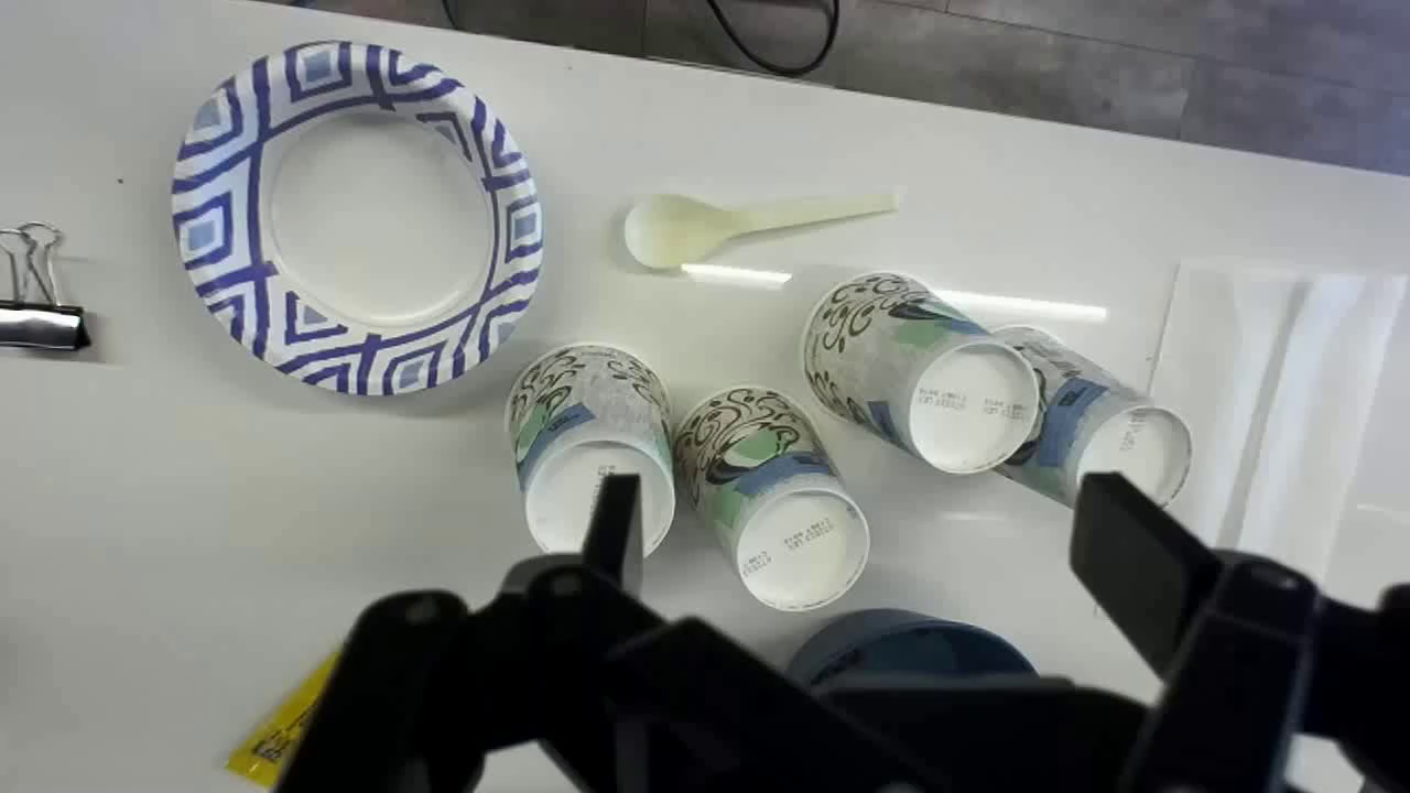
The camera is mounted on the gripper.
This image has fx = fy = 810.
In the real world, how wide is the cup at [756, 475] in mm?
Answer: 60 millimetres
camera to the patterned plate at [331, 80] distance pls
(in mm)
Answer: 340 millimetres
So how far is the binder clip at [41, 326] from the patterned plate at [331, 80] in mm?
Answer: 173 millimetres
